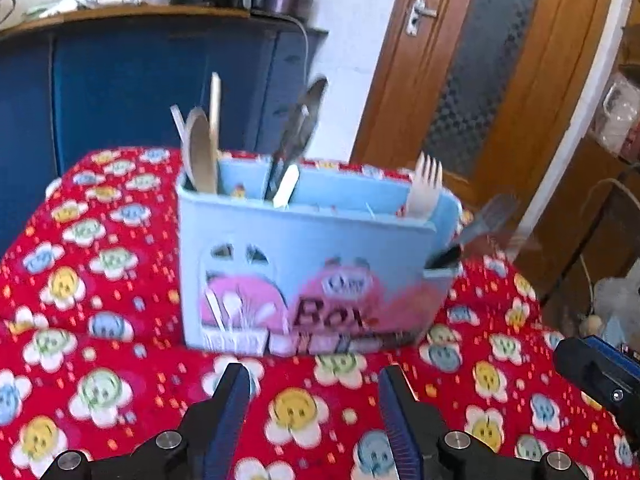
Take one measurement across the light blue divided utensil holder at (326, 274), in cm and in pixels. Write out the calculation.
Actual span: about 14.7 cm
Edge pixels: (179, 254), (427, 259)
Span in the image = sqrt((427 - 179)^2 + (259 - 254)^2) = 248 px
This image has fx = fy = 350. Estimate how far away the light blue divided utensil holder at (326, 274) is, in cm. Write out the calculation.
Distance from the camera = focal length * actual span / span in the image = 350 * 14.7 / 248 = 20.7 cm
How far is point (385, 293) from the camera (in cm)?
22.2
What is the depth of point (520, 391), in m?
0.249
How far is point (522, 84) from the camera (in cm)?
109.3
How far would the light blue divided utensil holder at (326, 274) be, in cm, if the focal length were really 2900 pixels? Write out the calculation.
Distance from the camera = focal length * actual span / span in the image = 2900 * 14.7 / 248 = 171.9 cm
